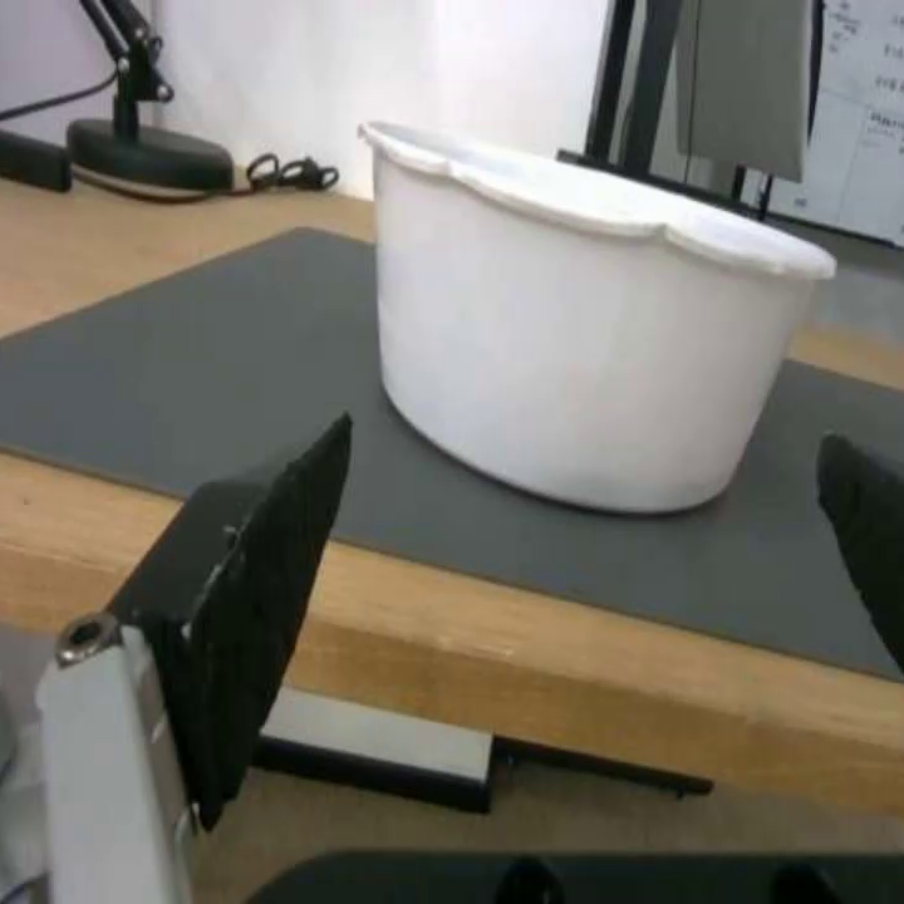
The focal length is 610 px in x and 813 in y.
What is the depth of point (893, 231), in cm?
277.0
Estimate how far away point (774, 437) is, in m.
0.400
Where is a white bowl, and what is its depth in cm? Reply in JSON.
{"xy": [588, 328], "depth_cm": 22.3}
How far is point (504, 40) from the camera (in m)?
0.737
